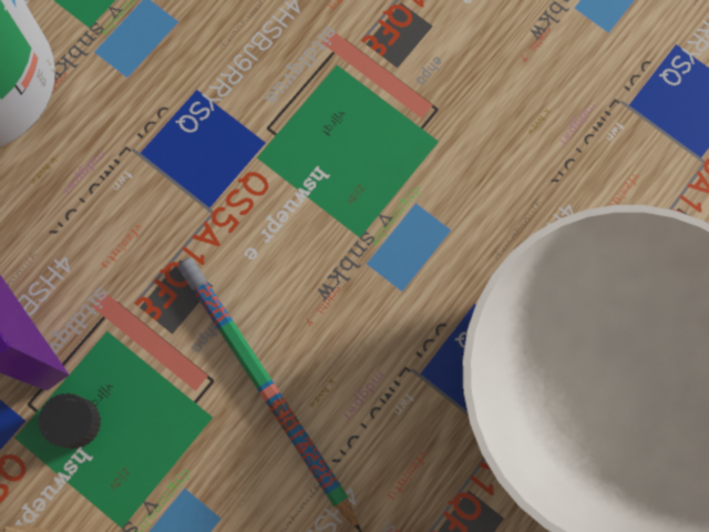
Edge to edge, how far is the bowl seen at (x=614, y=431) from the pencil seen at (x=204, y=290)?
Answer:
64 millimeters
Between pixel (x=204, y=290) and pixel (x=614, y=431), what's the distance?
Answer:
188 millimeters
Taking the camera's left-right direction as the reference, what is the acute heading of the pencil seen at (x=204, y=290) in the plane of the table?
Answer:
56°
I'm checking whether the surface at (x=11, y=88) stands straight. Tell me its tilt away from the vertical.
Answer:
0°
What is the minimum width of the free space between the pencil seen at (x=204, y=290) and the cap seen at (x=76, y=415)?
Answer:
61 millimeters
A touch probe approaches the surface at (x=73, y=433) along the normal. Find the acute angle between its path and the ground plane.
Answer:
90°
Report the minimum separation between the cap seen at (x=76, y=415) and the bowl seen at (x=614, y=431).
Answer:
153 millimeters
